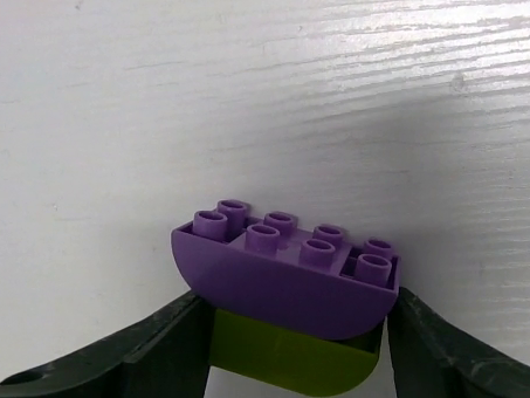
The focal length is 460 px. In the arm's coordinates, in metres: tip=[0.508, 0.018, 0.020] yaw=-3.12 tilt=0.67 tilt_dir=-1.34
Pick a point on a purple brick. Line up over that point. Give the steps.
Purple brick: at (287, 270)
Spot straight below the gripper: (301, 297)
Error right in the picture ≈ 0.001 m
Error up in the picture ≈ 0.016 m
Picture right, in the arm's axes = (cos(yaw), sin(yaw)) = (cos(-3.12), sin(-3.12)) = (-1.000, -0.022)
Picture up, in the arm's axes = (-sin(yaw), cos(yaw)) = (0.022, -1.000)
Move = error right × picture right + error up × picture up = 0.001 × (-1.000, -0.022) + 0.016 × (0.022, -1.000) = (-0.001, -0.016) m
New position = tip + move = (0.508, 0.018) + (-0.001, -0.016) = (0.507, 0.002) m
Length of the move = √((-0.001)² + (-0.016)²) = 0.016 m
Already lined up (within 0.02 m)? 0.016 < 0.02, so yes
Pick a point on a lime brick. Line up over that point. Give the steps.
Lime brick: at (291, 364)
Spot straight below the gripper: (301, 297)
Error right in the picture ≈ 0.002 m
Error up in the picture ≈ -0.014 m
Picture right, in the arm's axes = (cos(yaw), sin(yaw)) = (cos(-3.12), sin(-3.12)) = (-1.000, -0.022)
Picture up, in the arm's axes = (-sin(yaw), cos(yaw)) = (0.022, -1.000)
Move = error right × picture right + error up × picture up = 0.002 × (-1.000, -0.022) + (-0.014) × (0.022, -1.000) = (-0.002, 0.014) m
New position = tip + move = (0.508, 0.018) + (-0.002, 0.014) = (0.506, 0.032) m
Length of the move = √((-0.002)² + 0.014²) = 0.014 m
Already lined up (within 0.02 m)? 0.014 < 0.02, so yes
